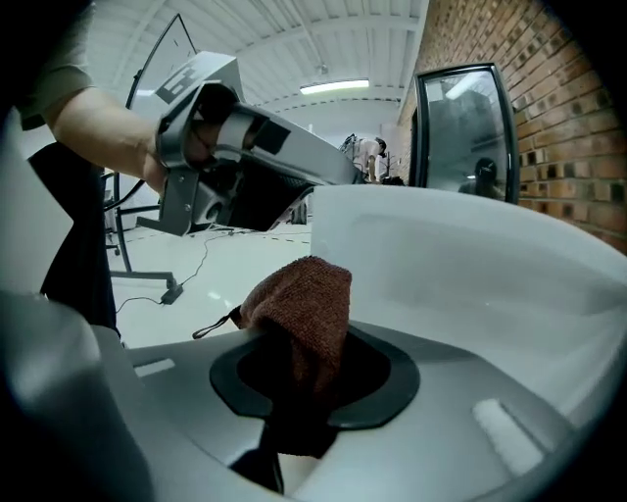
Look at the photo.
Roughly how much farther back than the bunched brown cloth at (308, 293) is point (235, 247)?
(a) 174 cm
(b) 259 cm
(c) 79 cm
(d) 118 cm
d
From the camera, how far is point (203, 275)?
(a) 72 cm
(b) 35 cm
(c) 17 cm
a
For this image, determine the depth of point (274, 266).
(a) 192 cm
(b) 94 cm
b
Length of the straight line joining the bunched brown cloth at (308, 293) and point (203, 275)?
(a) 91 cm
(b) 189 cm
a
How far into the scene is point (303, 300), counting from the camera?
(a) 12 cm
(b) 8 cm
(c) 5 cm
b
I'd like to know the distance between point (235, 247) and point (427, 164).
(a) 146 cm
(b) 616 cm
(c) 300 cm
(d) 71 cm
a
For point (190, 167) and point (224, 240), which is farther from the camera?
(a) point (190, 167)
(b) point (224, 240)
b
